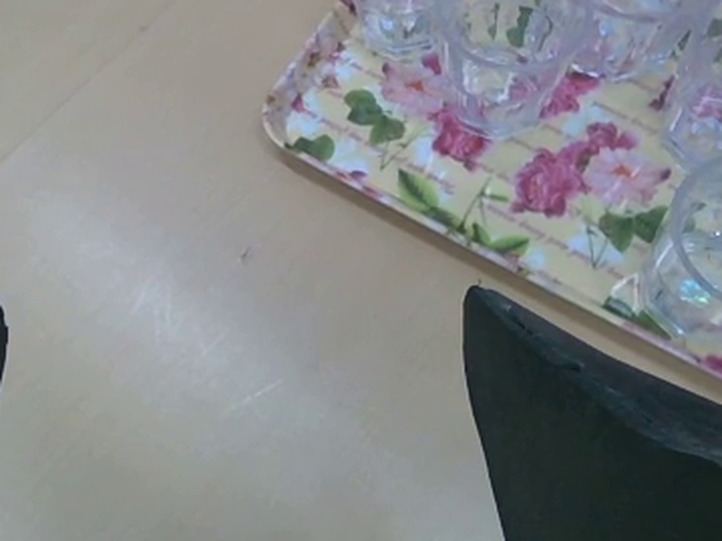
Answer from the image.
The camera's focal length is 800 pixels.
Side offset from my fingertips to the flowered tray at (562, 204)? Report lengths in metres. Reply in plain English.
Relative to the jaws, the side-to-side position of the flowered tray at (562, 204) is 0.145m right.
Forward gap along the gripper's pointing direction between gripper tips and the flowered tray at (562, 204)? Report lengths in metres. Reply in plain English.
Depth-wise, along the approach, the flowered tray at (562, 204) lies in front of the fingers by 0.154m.
